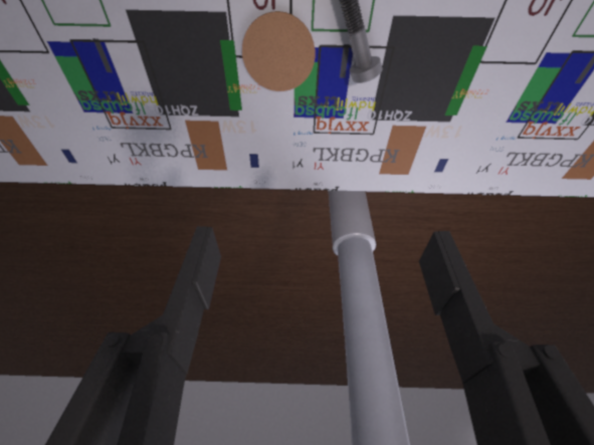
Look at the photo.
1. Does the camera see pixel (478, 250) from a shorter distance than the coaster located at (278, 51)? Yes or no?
no
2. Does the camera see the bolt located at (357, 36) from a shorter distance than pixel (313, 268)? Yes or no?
yes
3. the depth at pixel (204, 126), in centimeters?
approx. 46.3 cm
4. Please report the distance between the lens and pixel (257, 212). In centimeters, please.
approx. 166.8 cm
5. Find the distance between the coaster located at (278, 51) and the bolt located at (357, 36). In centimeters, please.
approx. 9.7 cm
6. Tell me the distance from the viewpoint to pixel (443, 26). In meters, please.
approx. 0.364 m
